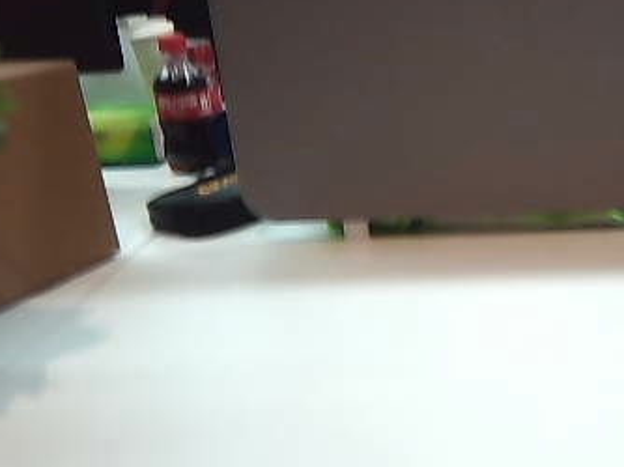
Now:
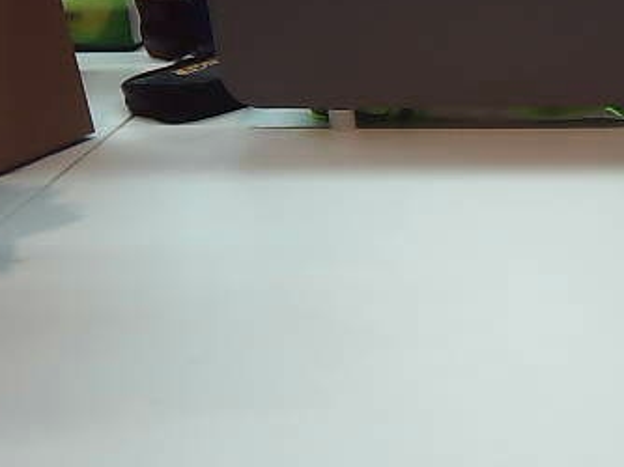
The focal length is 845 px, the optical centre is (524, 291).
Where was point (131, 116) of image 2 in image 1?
[155, 234]
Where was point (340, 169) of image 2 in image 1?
[355, 280]
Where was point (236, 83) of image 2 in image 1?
[253, 197]
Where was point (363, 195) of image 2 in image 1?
[377, 306]
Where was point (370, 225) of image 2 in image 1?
[384, 336]
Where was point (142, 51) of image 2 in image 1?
[166, 167]
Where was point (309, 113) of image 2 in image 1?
[325, 226]
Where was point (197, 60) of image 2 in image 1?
[217, 177]
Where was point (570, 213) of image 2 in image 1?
[576, 319]
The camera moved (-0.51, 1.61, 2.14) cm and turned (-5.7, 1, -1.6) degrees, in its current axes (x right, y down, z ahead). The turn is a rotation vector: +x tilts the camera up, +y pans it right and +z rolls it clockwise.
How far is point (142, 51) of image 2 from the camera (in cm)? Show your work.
In image 1: (166, 167)
Lens distortion: small
Without the rotation = (166, 167) rotated by (5.7, -1, 1.6) degrees = (146, 68)
Parallax in y = 68 - 51 = 17 px
Pixels from centre = 68 - 291 = -223 px
Depth = (focal length * move down - pixels from centre * move ahead) / parallax = (845 * 1.61 - (-223) * 2.14) / 17 = (1360.45 - (-477.22)) / 17 = 1837.67 / 17 = 108.1 cm
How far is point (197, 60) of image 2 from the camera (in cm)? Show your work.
In image 1: (217, 177)
Lens distortion: small
Without the rotation = (217, 177) rotated by (5.7, -1, 1.6) degrees = (199, 80)
Parallax in y = 80 - 60 = 20 px
Pixels from centre = 80 - 291 = -211 px
Depth = (focal length * move down - pixels from centre * move ahead) / parallax = (845 * 1.61 - (-211) * 2.14) / 20 = (1360.45 - (-451.54)) / 20 = 1811.99 / 20 = 90.6 cm
